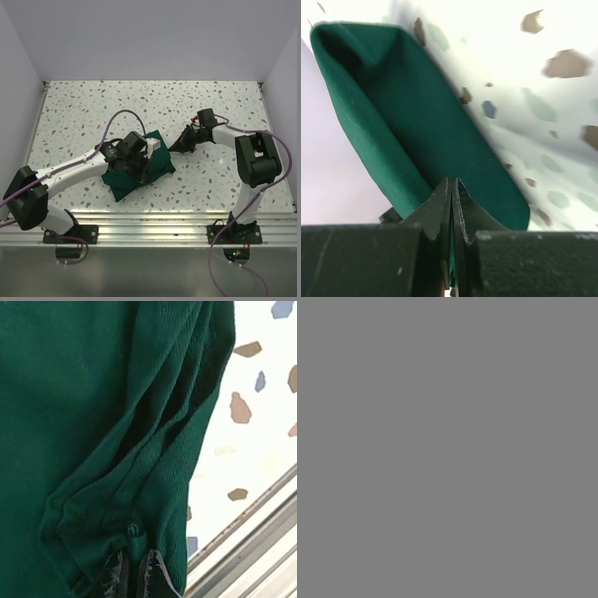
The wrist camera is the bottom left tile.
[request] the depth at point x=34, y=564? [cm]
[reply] 21.9 cm
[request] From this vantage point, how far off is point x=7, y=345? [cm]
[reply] 19.4 cm
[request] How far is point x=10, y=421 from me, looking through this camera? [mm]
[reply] 203 mm
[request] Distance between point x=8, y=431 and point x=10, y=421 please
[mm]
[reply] 4 mm
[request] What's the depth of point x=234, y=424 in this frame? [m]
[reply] 0.253 m
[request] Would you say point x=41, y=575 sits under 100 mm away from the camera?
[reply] No
